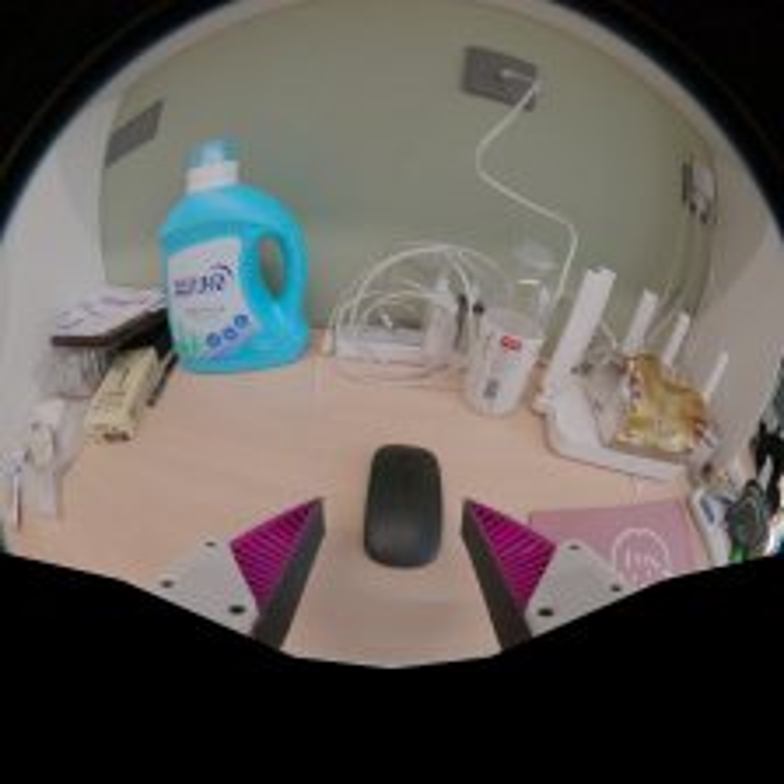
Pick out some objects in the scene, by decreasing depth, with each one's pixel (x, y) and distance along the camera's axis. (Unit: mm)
white power strip: [386, 344]; 368 mm
white cable: [449, 362]; 356 mm
blue detergent bottle: [222, 316]; 291 mm
clear plastic bottle: [512, 330]; 266 mm
black computer mouse: [404, 491]; 216 mm

